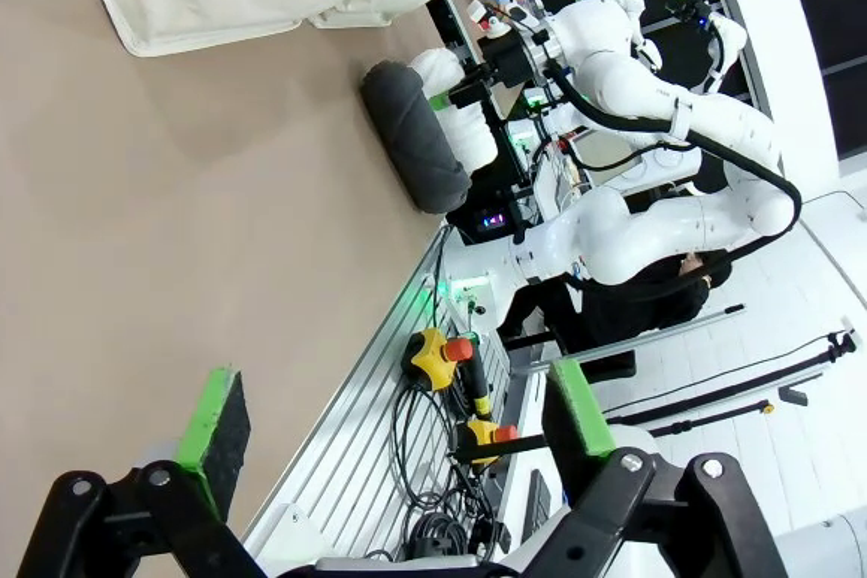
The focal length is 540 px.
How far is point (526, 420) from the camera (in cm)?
118.1
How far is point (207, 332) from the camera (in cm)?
35.8
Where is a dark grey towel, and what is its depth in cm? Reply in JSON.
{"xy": [437, 182], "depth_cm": 69.4}
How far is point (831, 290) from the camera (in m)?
2.583
